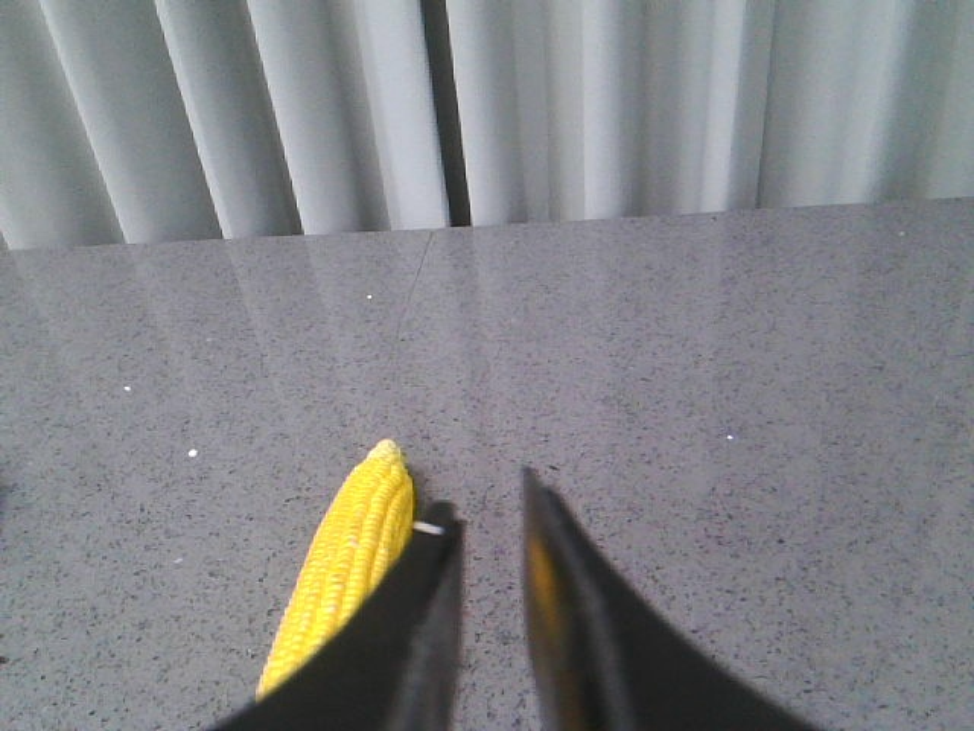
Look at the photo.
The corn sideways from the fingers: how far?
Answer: Left by 5.9 centimetres.
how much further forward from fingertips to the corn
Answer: 19.6 centimetres.
